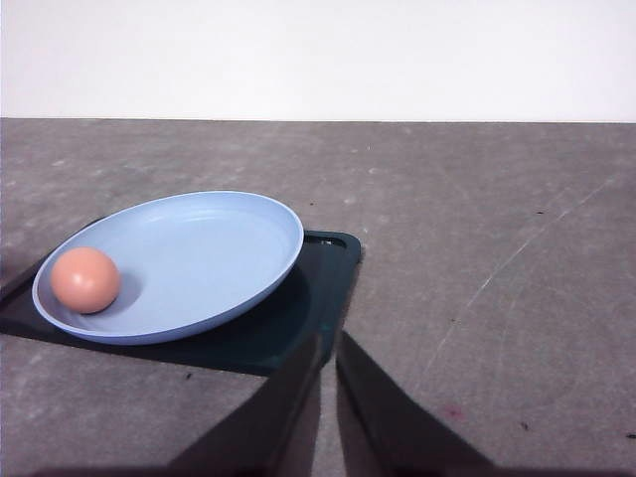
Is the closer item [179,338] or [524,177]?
[179,338]

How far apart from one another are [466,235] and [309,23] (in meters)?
0.426

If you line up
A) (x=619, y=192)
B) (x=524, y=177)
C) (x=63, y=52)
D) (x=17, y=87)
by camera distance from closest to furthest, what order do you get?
1. (x=619, y=192)
2. (x=524, y=177)
3. (x=63, y=52)
4. (x=17, y=87)

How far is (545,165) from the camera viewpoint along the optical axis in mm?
538

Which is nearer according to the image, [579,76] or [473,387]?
[473,387]

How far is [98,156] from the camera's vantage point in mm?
630

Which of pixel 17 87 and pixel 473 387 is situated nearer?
pixel 473 387

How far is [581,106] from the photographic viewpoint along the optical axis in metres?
0.657

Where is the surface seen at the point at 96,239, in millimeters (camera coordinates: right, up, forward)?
(-197, -2, 387)

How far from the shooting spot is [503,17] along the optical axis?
24.16 inches

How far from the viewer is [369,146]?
621 millimetres

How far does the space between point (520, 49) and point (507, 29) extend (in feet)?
0.110

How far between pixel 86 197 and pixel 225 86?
0.311 metres

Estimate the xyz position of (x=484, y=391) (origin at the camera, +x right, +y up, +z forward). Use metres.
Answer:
(0.092, -0.090, 0.264)

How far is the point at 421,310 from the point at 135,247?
0.249 meters

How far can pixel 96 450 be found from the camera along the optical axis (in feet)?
0.785

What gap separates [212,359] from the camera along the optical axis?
28.5 centimetres

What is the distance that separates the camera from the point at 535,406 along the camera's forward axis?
253 millimetres

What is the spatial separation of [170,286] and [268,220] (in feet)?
0.340

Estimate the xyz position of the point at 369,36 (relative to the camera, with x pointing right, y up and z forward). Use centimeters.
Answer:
(6.2, 29.2, 65.5)

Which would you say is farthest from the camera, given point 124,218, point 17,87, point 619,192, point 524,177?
point 17,87

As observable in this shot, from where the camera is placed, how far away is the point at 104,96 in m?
0.775

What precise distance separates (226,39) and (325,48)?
0.507 ft
